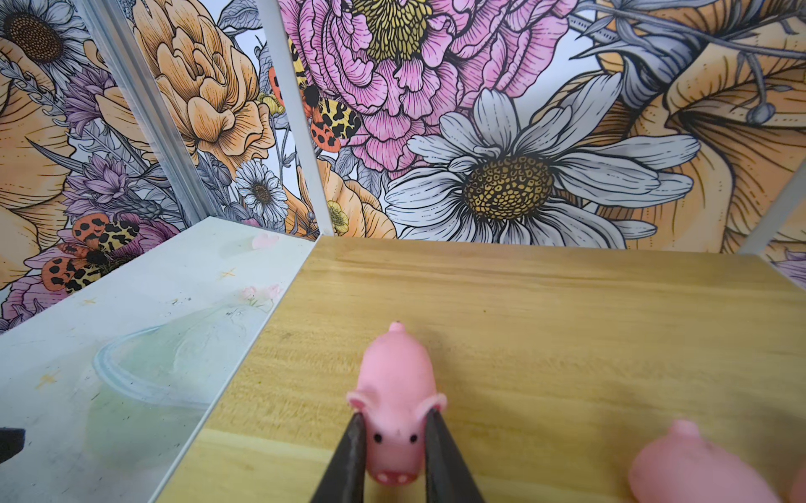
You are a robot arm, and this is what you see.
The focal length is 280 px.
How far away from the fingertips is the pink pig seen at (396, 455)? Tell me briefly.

About 1.6 centimeters.

